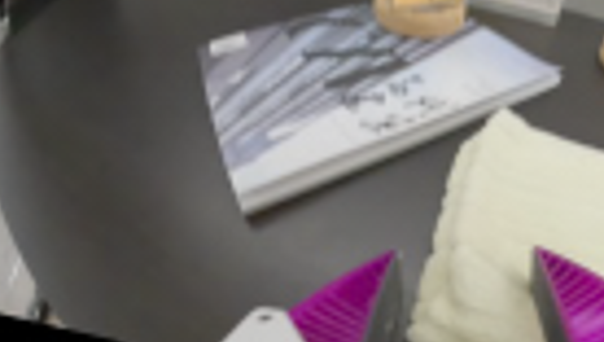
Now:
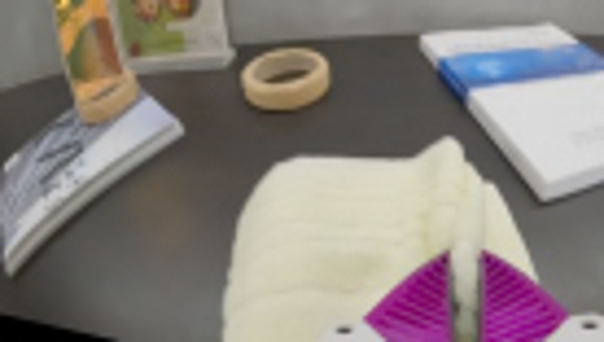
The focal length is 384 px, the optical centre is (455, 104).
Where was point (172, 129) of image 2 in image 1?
[550, 77]
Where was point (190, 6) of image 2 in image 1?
out of view
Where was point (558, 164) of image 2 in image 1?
out of view
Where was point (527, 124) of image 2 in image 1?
out of view
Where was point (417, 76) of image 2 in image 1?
out of view
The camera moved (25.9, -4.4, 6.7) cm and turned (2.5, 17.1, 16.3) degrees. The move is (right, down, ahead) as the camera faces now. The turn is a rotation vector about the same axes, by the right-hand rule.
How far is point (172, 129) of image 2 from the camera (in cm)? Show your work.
In image 1: (550, 77)
Lens distortion: too large to triangulate
Depth by eye ~ 30.7 cm
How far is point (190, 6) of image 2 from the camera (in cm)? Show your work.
In image 1: out of view, so can't triangulate
Depth by eye ~ 40.9 cm
